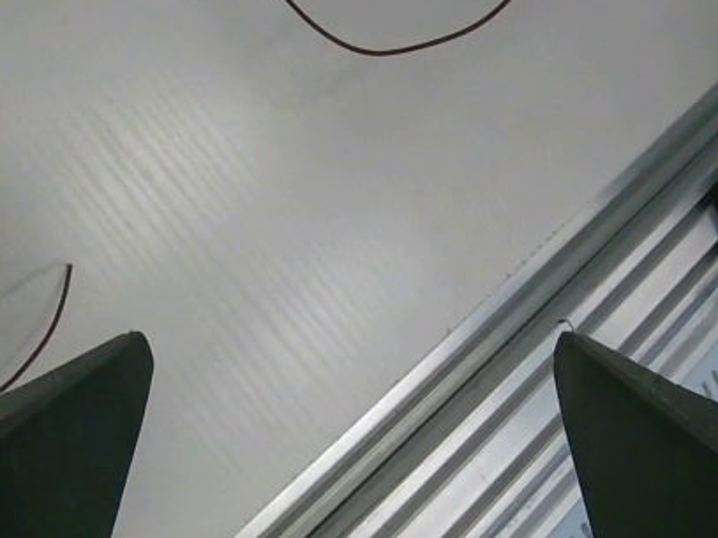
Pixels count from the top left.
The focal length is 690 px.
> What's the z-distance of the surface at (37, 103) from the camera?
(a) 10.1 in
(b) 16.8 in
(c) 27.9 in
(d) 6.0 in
(a)
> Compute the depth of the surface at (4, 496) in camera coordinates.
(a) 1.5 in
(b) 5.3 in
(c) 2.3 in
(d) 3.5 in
(d)
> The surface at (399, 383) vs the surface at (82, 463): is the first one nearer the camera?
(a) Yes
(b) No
(b)
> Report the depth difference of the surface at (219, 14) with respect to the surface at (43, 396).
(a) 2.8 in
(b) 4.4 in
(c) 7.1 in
(c)
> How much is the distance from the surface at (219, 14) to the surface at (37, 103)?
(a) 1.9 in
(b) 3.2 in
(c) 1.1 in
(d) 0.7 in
(b)
